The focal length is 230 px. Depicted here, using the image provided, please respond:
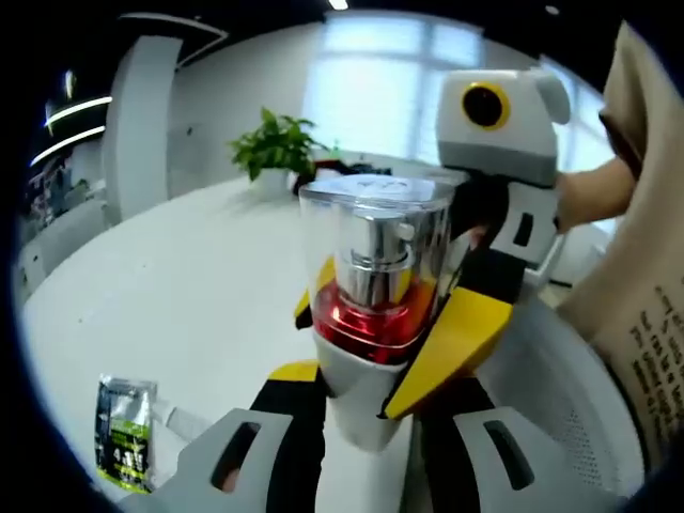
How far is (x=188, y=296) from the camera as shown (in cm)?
30.4

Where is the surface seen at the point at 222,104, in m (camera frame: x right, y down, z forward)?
(-1.636, -1.845, 1.759)

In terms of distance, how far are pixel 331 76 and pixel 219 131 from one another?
4.700 ft

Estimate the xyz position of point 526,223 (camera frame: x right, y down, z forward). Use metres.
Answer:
(0.074, -0.018, 0.083)

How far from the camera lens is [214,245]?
18.46 inches

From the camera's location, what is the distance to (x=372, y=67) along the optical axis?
1.532 metres

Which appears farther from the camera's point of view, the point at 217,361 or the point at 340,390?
the point at 217,361

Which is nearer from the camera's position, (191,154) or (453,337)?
(453,337)

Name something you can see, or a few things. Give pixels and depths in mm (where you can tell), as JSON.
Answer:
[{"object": "white table", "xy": [182, 310], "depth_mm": 274}, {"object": "sachet", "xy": [123, 428]}]

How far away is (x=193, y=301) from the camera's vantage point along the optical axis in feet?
0.978

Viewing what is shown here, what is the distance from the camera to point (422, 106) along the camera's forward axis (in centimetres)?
166.5

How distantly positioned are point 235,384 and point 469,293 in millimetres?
258

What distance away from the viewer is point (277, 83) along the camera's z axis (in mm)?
1663

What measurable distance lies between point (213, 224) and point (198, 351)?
0.480m

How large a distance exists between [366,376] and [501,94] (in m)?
0.138

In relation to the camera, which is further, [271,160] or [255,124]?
[255,124]

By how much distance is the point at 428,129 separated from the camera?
177.0cm

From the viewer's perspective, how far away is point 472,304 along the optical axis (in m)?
0.067
